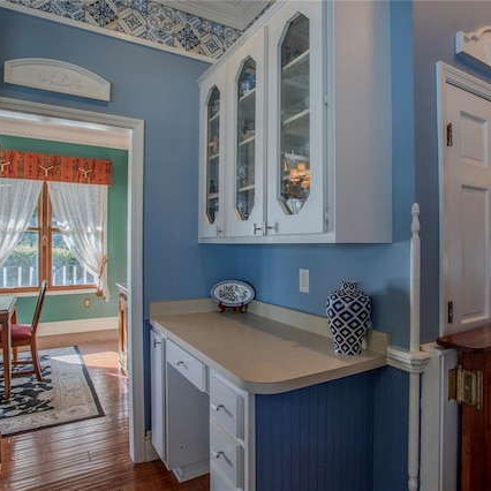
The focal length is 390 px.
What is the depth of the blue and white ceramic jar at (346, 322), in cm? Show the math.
Opposite edges: (348, 281), (348, 355)
Real size ≈ 30.4 cm
Size in pixels = 355 − 281 = 74 px
Depth = focal length × real size ÷ size in pixels = 390 × 30.4 ÷ 74 = 160.2 cm
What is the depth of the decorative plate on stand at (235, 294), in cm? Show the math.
Opposite edges: (211, 295), (255, 295)
Real size ≈ 29.2 cm
Size in pixels = 255 − 211 = 44 px
Depth = focal length × real size ÷ size in pixels = 390 × 29.2 ÷ 44 = 258.8 cm
